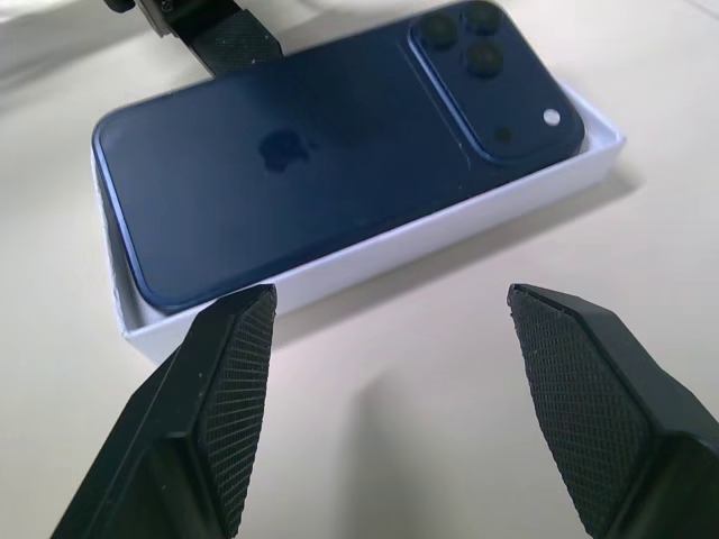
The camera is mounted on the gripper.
Which is farther from the spot the photo was taken from, the surface at x=306, y=294 or the surface at x=464, y=420?
a. the surface at x=464, y=420
b. the surface at x=306, y=294
b
Calculate the distance from the surface at x=306, y=294 to the surface at x=464, y=420.
a. 0.7 centimetres
b. 6.1 centimetres
c. 1.4 centimetres
d. 2.9 centimetres
b
Which one is closer to the lens, the surface at x=482, y=509 or the surface at x=269, y=229, in this image?
a. the surface at x=482, y=509
b. the surface at x=269, y=229
a
